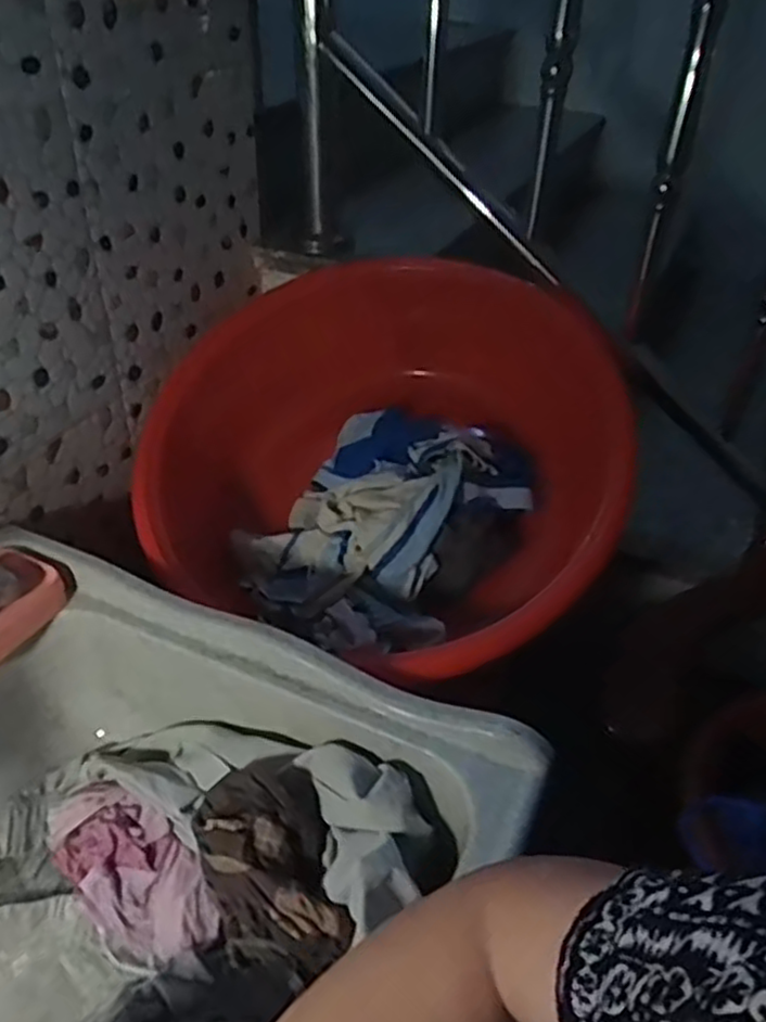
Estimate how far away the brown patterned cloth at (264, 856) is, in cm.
58.8
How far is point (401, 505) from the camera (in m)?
0.81
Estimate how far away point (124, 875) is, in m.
0.63
